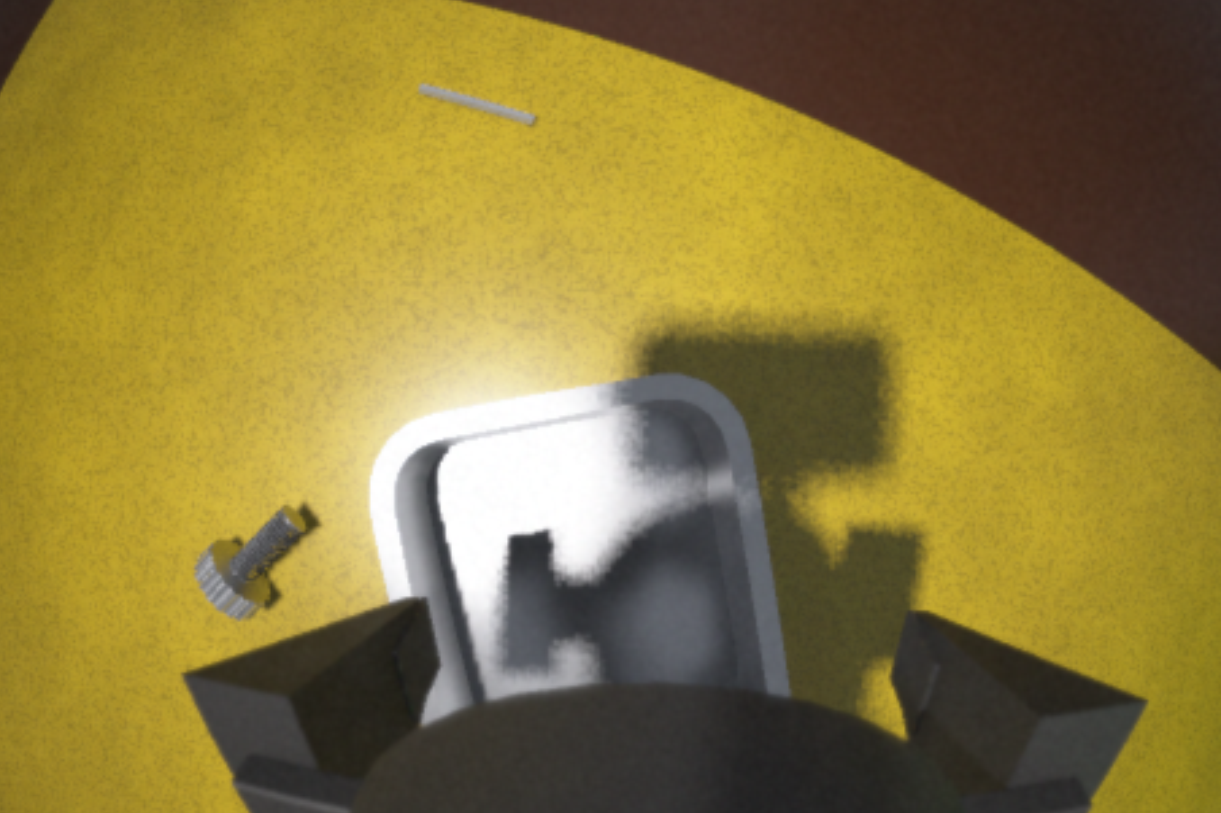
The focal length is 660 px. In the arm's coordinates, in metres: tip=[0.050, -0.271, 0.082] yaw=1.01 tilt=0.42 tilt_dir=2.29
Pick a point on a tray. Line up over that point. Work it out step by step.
Tray: at (582, 541)
Where the gripper would land: (626, 553)
Gap right in the image ≈ -0.016 m
Gap up in the image ≈ 0.004 m
Image right, in the arm's axes = (cos(yaw), sin(yaw)) = (cos(1.01), sin(1.01)) = (0.532, 0.847)
Image up, in the arm's axes = (-sin(yaw), cos(yaw)) = (-0.847, 0.532)
Move = gap right × image right + gap up × image up = -0.016 × (0.532, 0.847) + 0.004 × (-0.847, 0.532) = (-0.012, -0.011) m
New position = tip + move = (0.050, -0.271) + (-0.012, -0.011) = (0.038, -0.282) m
Distance to move = √((-0.012)² + (-0.011)²) = 0.016 m
Lined up before the move (within 0.02 m)? 0.016 < 0.02, so yes
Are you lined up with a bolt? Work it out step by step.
Bolt: at (241, 571)
Where the gripper would land: (626, 553)
Gap right in the image ≈ -0.134 m
Gap up in the image ≈ -0.010 m
Image right, in the arm's axes = (cos(yaw), sin(yaw)) = (cos(1.01), sin(1.01)) = (0.532, 0.847)
Image up, in the arm's axes = (-sin(yaw), cos(yaw)) = (-0.847, 0.532)
Move = gap right × image right + gap up × image up = -0.134 × (0.532, 0.847) + (-0.010) × (-0.847, 0.532) = (-0.063, -0.119) m
New position = tip + move = (0.050, -0.271) + (-0.063, -0.119) = (-0.013, -0.390) m
Distance to move = √((-0.063)² + (-0.119)²) = 0.135 m
Lined up (within 0.02 m)? 0.135 ≥ 0.02, so no
